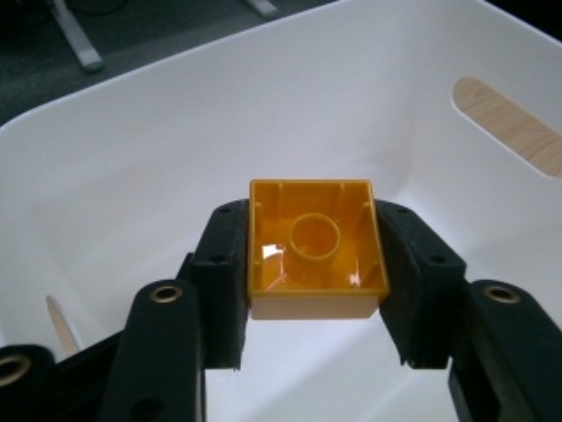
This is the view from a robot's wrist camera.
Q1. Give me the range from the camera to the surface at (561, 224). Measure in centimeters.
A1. Around 22.4 centimeters.

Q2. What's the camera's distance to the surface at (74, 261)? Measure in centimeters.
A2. Maybe 18.8 centimeters.

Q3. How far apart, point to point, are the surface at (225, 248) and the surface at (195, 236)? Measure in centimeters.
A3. I'd say 18.9 centimeters.

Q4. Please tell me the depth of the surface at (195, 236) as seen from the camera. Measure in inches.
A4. 10.3 inches from the camera.

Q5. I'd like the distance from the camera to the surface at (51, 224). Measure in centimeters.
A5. About 16.6 centimeters from the camera.

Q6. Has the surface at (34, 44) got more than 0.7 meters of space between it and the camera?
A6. Yes

